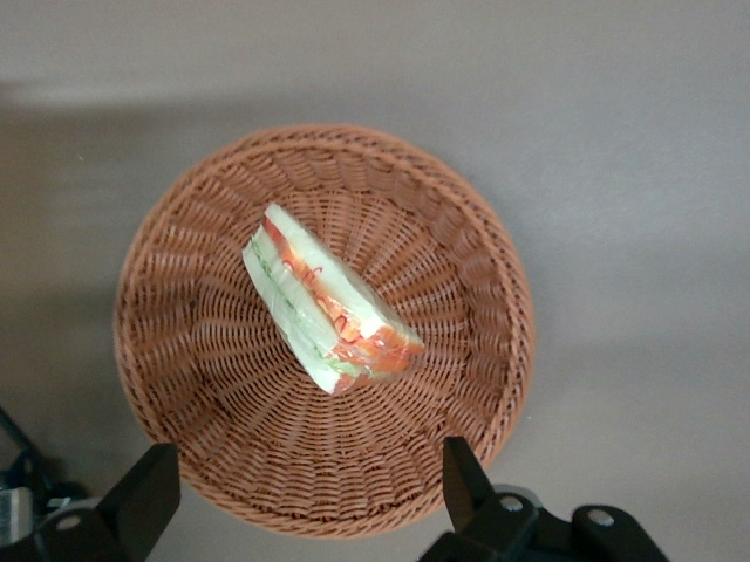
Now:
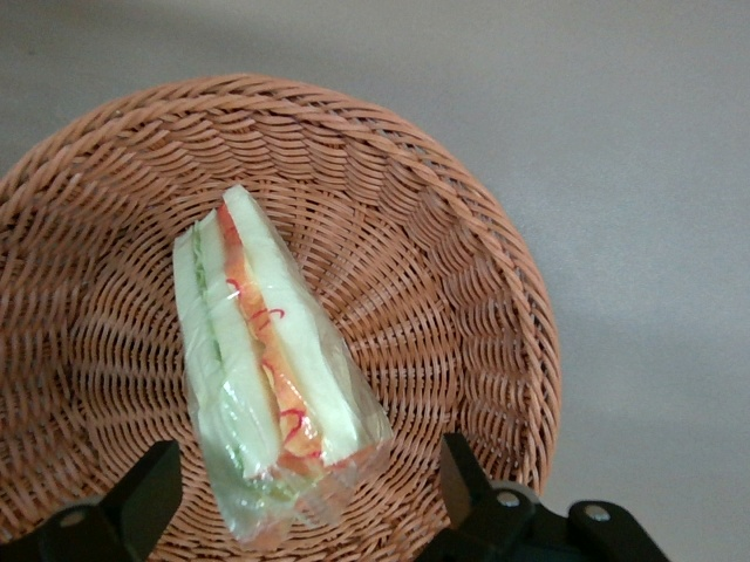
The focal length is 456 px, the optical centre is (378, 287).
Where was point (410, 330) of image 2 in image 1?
[416, 269]
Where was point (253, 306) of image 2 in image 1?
[302, 271]
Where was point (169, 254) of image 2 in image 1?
[240, 263]
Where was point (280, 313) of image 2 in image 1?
[320, 269]
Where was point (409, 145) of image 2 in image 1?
[373, 143]
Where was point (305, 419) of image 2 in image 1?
[348, 318]
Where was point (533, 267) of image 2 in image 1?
[479, 198]
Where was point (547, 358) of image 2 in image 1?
[507, 256]
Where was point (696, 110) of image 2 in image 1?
[582, 50]
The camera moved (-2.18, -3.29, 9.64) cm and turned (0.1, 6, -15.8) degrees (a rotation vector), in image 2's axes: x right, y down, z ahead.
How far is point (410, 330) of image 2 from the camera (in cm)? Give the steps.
Match in image 1: (416, 269)
Lens distortion: small
Without the rotation = (416, 269) rotated by (-0.1, -6, 15.8) degrees = (372, 274)
Shift in y = 274 − 330 = -56 px
Pixels from centre = 274 − 287 = -13 px
Depth = (focal length × move down − pixels from centre × move ahead) ÷ shift = (456 × (-3.29) − (-13) × 9.64) ÷ (-56) = (-1500.24 − (-125.32)) ÷ (-56) = -1374.92 ÷ (-56) = 24.6 cm
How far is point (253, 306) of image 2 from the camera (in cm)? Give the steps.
Match in image 1: (302, 271)
Lens distortion: small
Without the rotation = (302, 271) rotated by (-0.1, -6, 15.8) degrees = (260, 244)
Shift in y = 244 − 306 = -62 px
Pixels from centre = 244 − 287 = -43 px
Depth = (focal length × move down − pixels from centre × move ahead) ÷ shift = (456 × (-3.29) − (-43) × 9.64) ÷ (-62) = (-1500.24 − (-414.52)) ÷ (-62) = -1085.72 ÷ (-62) = 17.5 cm
